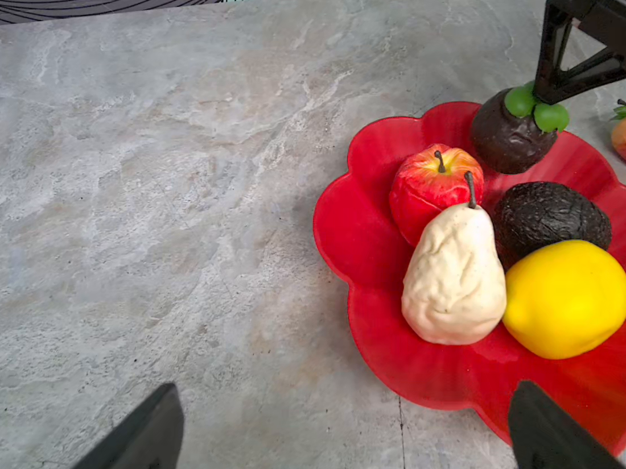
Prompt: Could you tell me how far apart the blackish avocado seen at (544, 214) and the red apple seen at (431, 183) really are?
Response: 8.6 centimetres

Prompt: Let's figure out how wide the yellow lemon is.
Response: 7.6 centimetres

